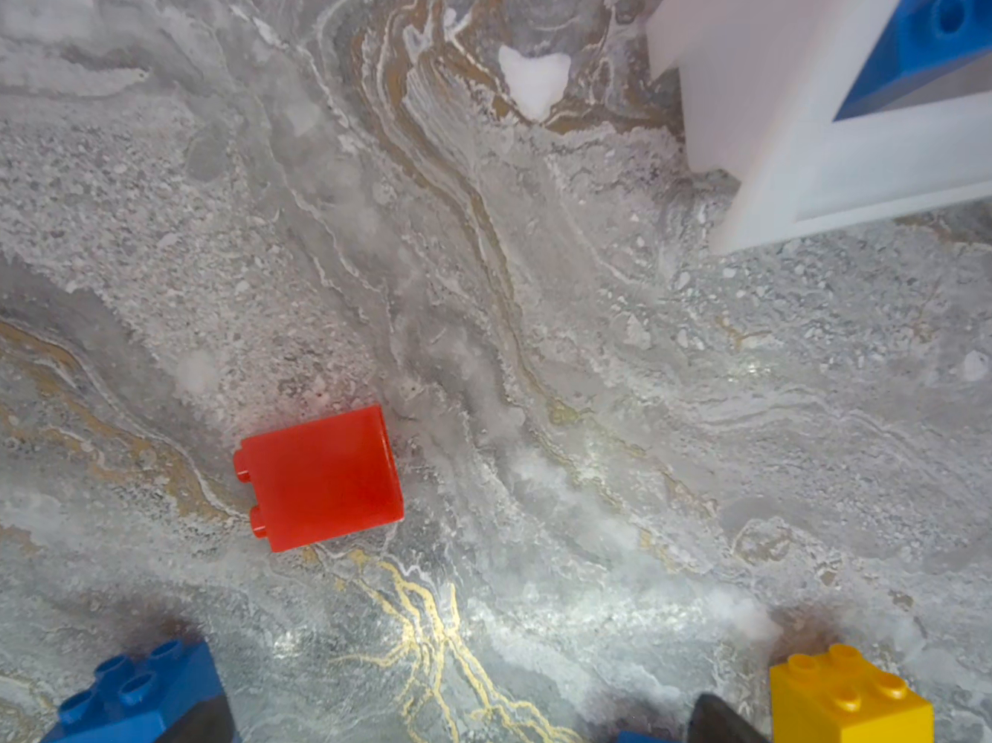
1. Which object is closer to the gripper's fingertips, the red lego seen at (320,478) or the upright blue lego seen at (121,718)?
The red lego
2. To bring the upright yellow lego seen at (852,741) to the red lego seen at (320,478), is the motion to the right or to the left in the image?
Left
3. Which vertical direction in the image is the upright yellow lego seen at (852,741) from the red lego seen at (320,478)? Answer up or down.
Down
